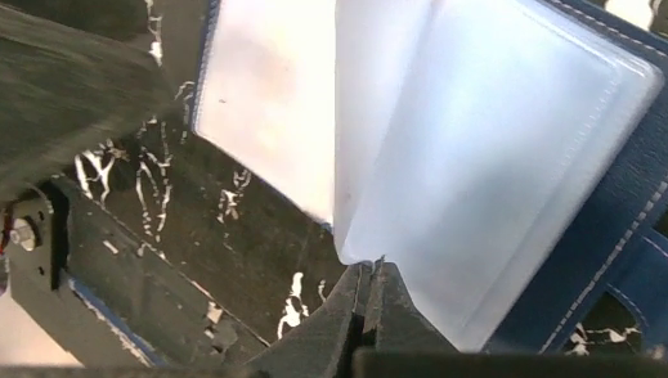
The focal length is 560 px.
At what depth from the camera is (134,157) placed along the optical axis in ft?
0.871

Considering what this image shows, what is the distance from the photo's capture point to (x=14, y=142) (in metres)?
0.113

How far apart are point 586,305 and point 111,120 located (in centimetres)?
12.2

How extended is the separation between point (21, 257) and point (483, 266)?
0.318 m

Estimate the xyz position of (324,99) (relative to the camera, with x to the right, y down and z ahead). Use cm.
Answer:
(-0.2, -2.9, 18.4)

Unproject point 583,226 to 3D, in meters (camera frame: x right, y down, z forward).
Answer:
(0.064, 0.010, 0.135)

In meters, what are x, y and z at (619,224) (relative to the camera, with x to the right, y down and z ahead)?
(0.071, 0.009, 0.130)

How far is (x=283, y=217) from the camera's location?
8.49 inches

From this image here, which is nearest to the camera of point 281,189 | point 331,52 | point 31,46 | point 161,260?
point 31,46

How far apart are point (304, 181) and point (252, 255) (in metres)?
0.049

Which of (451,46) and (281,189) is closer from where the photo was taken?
(451,46)

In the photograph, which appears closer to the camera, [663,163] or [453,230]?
[663,163]

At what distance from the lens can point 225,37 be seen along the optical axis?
0.674 feet

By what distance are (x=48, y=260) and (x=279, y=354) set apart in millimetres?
293

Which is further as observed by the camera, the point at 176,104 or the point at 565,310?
the point at 176,104

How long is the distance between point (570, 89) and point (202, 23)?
0.143 meters

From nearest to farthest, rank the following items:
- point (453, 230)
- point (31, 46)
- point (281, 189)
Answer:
point (31, 46), point (453, 230), point (281, 189)

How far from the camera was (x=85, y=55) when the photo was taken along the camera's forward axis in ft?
0.366

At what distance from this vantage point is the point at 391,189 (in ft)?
0.527

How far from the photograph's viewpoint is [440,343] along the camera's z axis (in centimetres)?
9.0

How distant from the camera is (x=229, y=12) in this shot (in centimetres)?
20.1

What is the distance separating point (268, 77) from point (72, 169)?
15.5 cm

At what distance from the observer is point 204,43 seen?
0.214 metres
